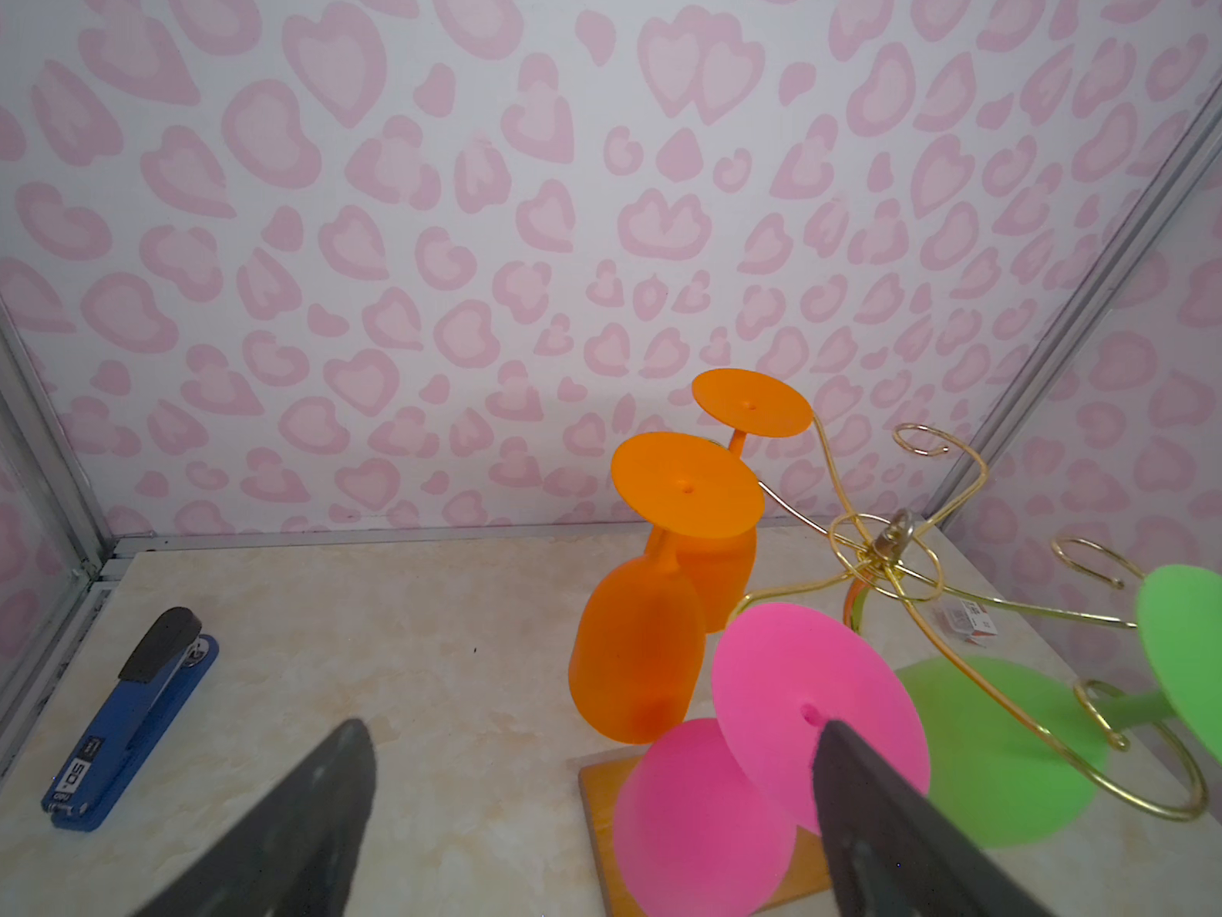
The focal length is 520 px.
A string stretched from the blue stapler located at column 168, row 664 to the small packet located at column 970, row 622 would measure 87.5 cm.
